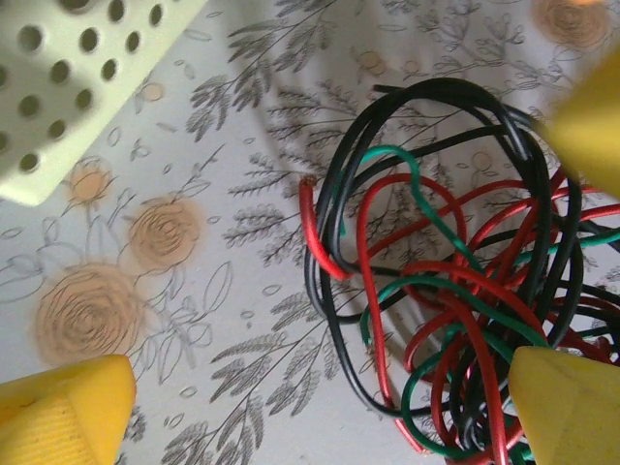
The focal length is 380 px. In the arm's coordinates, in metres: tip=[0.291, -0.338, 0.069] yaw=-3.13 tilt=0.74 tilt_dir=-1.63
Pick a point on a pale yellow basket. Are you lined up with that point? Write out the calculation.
Pale yellow basket: pixel (76, 57)
Going straight down, the gripper lands at: (311, 362)
Offset right in the picture ≈ -0.080 m
Offset up in the picture ≈ 0.098 m
Picture right, in the arm's axes = (cos(yaw), sin(yaw)) = (cos(-3.13), sin(-3.13)) = (-1.000, -0.012)
Picture up, in the arm's axes = (-sin(yaw), cos(yaw)) = (0.012, -1.000)
Move = offset right × picture right + offset up × picture up = -0.080 × (-1.000, -0.012) + 0.098 × (0.012, -1.000) = (0.081, -0.097) m
Goal = tip + move = (0.291, -0.338) + (0.081, -0.097) = (0.372, -0.435) m
Length of the move = √(0.081² + (-0.097)²) = 0.126 m
Lined up (within 0.02 m)? 0.126 ≥ 0.02, so no
